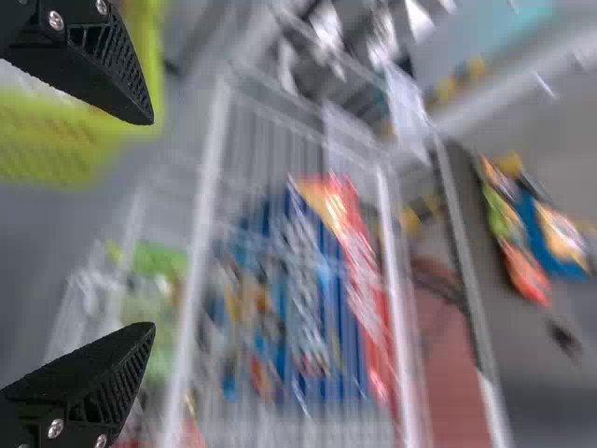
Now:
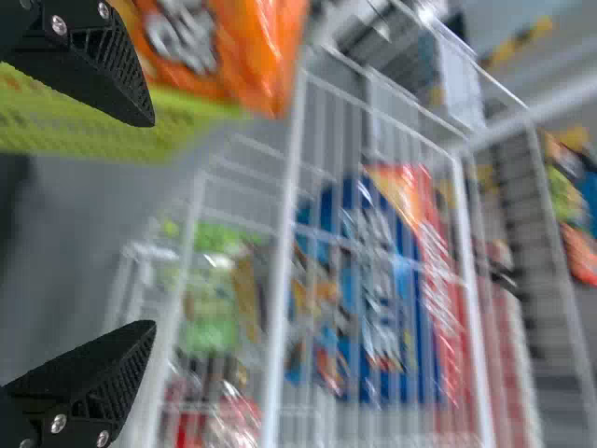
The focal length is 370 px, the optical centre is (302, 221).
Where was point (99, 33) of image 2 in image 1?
on the gripper
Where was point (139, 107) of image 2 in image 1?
on the gripper
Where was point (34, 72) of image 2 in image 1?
on the gripper
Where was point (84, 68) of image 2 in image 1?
on the gripper
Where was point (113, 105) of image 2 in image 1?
on the gripper
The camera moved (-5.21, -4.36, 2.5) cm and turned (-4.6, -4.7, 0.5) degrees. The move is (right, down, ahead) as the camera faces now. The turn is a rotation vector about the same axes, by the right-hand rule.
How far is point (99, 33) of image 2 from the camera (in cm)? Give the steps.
Same point in image 1: it moves with the camera, so can't triangulate
Estimated depth ≈ 12.2 cm
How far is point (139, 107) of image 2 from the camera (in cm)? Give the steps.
Same point in image 1: it moves with the camera, so can't triangulate
Estimated depth ≈ 14.7 cm
